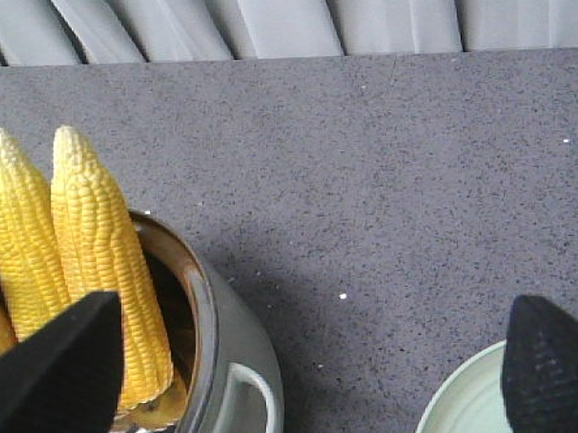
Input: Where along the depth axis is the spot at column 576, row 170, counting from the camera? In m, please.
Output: About 0.516m from the camera.
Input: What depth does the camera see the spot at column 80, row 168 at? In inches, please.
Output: Depth: 15.3in.
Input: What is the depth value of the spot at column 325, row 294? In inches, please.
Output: Its depth is about 20.5in.
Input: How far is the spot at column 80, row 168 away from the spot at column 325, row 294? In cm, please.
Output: ~22.0cm
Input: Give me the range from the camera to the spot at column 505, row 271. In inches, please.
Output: About 19.0in from the camera.
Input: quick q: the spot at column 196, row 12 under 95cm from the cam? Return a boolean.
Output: true
